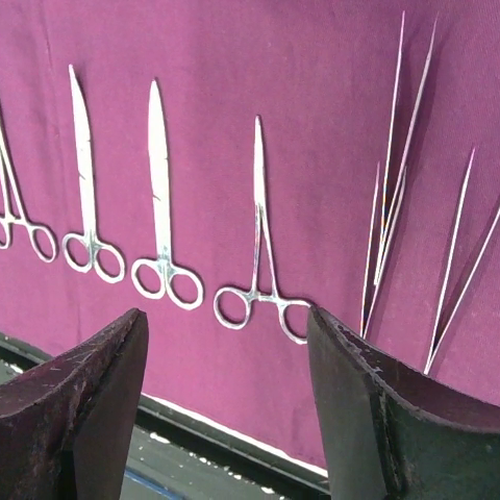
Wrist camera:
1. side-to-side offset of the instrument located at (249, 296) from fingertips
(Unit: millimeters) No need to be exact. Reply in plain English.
10 mm right or so.
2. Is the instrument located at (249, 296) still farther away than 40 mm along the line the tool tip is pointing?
Yes
